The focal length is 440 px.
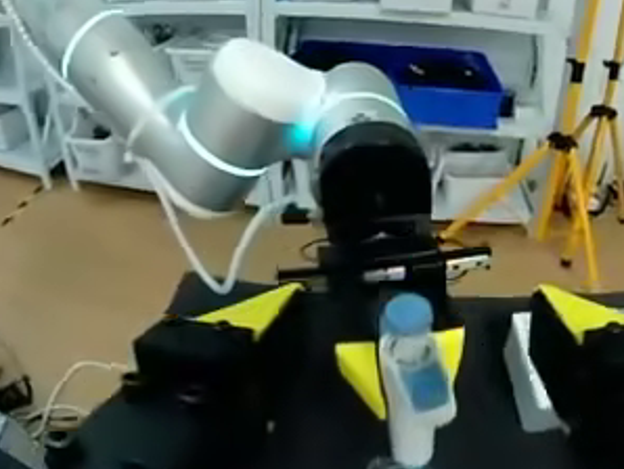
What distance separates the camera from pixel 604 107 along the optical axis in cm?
145.6

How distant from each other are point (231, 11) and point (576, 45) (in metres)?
1.276

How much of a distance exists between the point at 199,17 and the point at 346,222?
2015 millimetres

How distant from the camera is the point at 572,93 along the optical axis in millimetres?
1286

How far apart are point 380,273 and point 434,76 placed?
168.6 cm

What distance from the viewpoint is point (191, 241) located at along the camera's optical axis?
191.7 centimetres

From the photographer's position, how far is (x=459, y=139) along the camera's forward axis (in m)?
1.967

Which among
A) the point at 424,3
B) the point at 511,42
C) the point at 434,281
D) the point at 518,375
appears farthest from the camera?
the point at 511,42

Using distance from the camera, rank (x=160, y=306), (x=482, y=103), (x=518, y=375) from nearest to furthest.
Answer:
(x=518, y=375) → (x=482, y=103) → (x=160, y=306)

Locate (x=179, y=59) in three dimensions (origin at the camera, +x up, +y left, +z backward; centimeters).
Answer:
(65.7, 56.2, -162.4)

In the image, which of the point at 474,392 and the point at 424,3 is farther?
the point at 424,3

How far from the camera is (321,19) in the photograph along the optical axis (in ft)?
6.324

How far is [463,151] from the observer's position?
1.893 metres

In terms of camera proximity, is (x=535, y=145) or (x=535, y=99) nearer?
(x=535, y=99)

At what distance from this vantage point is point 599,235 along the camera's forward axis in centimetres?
179.1

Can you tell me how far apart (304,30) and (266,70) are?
5.917 feet

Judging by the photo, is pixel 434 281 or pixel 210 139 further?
pixel 210 139

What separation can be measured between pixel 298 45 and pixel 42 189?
5.616 feet

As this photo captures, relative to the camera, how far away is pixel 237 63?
0.359 metres

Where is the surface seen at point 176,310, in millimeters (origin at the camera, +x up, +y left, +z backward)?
(-109, 186, -580)

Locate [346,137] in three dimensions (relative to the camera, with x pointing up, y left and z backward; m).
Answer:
(0.055, -0.019, -0.247)

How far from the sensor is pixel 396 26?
73.56 inches

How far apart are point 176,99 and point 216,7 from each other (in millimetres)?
1322
